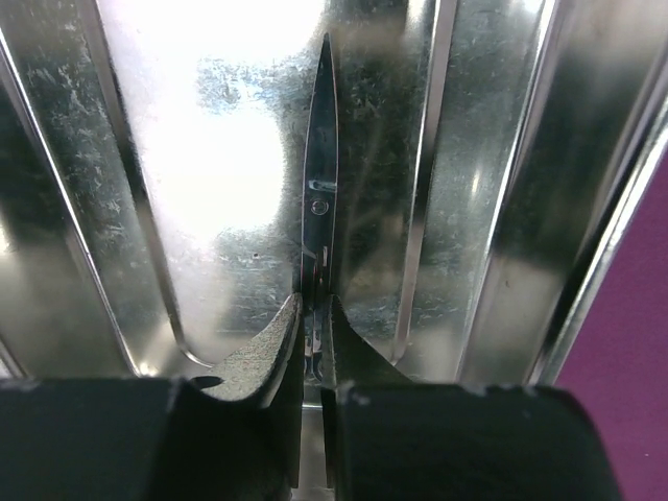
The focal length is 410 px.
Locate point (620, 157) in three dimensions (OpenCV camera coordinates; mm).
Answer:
(83, -28, 116)

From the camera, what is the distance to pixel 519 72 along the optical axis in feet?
0.347

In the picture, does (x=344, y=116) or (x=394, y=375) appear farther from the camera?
(x=344, y=116)

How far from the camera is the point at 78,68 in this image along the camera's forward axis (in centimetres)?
11.2

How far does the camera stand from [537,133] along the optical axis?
114mm

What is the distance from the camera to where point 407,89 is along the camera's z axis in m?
0.110

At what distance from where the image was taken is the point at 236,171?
0.127 metres

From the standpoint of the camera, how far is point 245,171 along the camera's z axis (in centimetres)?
12.7

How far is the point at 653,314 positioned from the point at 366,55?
138 millimetres

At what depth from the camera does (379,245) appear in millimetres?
139

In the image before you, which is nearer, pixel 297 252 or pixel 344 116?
pixel 344 116

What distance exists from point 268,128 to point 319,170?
19 millimetres

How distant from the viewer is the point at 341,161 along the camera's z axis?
123 mm

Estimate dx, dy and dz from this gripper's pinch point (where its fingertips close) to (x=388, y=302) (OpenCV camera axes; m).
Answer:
(0.026, 0.000, 0.003)

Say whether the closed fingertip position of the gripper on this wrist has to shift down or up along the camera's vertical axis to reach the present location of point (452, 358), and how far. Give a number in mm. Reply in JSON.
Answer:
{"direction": "down", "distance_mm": 25}

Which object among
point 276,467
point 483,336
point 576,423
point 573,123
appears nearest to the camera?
point 576,423

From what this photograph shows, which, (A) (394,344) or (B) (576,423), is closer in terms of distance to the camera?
(B) (576,423)

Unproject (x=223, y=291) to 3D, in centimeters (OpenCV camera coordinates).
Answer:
(-4.1, 1.4, 15.4)

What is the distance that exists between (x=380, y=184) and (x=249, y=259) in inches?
2.09

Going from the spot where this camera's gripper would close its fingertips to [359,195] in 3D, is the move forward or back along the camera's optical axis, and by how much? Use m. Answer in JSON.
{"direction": "back", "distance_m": 0.020}

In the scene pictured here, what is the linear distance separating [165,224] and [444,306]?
0.103 m

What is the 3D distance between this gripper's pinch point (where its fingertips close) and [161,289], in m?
0.061

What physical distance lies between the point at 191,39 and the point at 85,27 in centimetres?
2.8

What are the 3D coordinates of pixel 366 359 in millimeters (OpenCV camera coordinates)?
(7, 22, 87)

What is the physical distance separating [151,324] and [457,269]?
12.2cm

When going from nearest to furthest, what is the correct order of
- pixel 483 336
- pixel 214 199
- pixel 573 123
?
pixel 573 123 < pixel 214 199 < pixel 483 336

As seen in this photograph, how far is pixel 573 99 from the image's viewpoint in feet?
0.356
